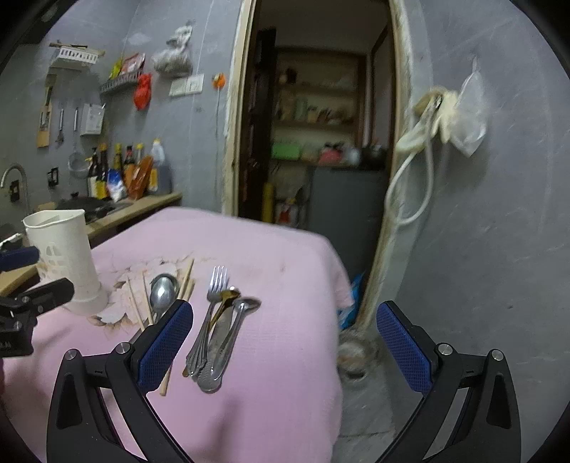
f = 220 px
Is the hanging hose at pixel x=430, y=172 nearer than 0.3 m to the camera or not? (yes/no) No
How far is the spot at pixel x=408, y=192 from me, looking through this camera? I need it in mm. 798 mm
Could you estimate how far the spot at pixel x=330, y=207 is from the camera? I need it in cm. 123.6 cm
